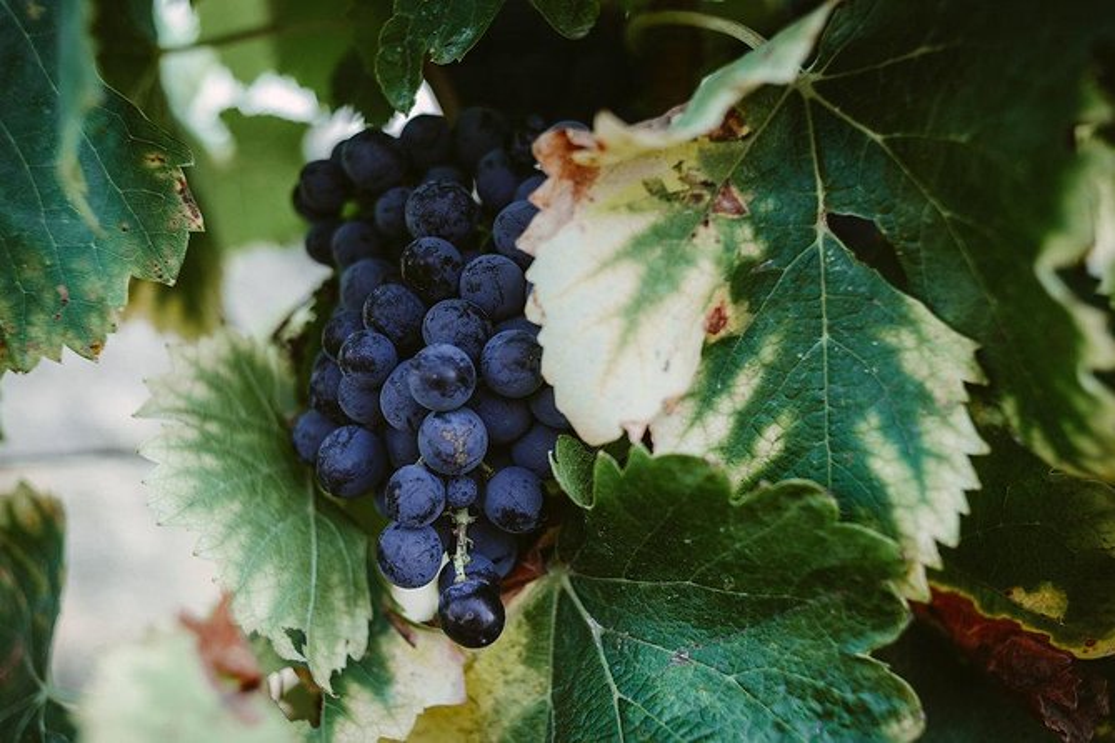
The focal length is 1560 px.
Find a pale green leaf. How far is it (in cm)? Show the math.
Location: (259, 502)
Edges: (182, 349), (339, 668)
Span in the image = √((339 − 182)² + (668 − 349)²) = 356 px
Physical span ≈ 8.1 cm
Depth = focal length × physical span / span in the image = 1560 × 8.1 / 356 = 35.5 cm
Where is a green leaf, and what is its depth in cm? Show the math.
Location: (750, 325)
Edges: (540, 145), (960, 495)
Span in the image = √((960 − 540)² + (495 − 145)²) = 547 px
Physical span ≈ 11.1 cm
Depth = focal length × physical span / span in the image = 1560 × 11.1 / 547 = 31.7 cm
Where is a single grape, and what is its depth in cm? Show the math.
Location: (350, 462)
Edges: (327, 492), (372, 433)
Span in the image = √((372 − 327)² + (492 − 433)²) = 74 px
Physical span ≈ 1.6 cm
Depth = focal length × physical span / span in the image = 1560 × 1.6 / 74 = 33.7 cm
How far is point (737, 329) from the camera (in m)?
0.322
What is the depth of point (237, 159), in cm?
52.9
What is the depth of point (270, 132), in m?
0.518
